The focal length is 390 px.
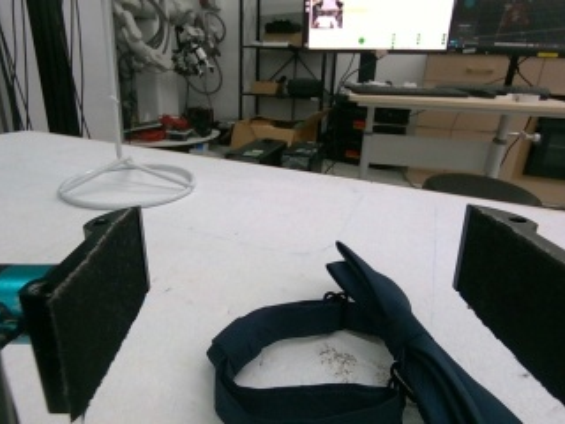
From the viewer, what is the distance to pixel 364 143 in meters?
1.905

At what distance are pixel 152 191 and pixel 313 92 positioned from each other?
289.1cm

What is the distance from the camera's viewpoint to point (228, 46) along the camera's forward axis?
3.372 m

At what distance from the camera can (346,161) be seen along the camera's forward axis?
3041 millimetres

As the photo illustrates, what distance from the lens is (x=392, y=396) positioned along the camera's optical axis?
5.79 inches

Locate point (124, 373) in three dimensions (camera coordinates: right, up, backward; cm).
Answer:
(-7.1, -7.3, -16.8)

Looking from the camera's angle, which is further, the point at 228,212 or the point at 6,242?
the point at 228,212

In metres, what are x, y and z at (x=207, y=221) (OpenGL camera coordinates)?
(-0.065, -0.008, -0.327)

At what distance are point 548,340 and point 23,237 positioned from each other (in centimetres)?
32.1

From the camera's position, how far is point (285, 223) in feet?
1.082

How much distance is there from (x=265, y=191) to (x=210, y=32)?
11.085 feet

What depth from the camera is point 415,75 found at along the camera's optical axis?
114.32 inches

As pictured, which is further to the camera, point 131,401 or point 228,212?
point 228,212

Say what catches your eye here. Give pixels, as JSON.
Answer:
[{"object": "dark blue bow tie", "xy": [346, 371]}]

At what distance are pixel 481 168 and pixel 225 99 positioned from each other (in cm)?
238.5

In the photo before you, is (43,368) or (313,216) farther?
(313,216)

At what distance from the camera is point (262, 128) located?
9.238ft

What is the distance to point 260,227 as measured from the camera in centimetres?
32.2
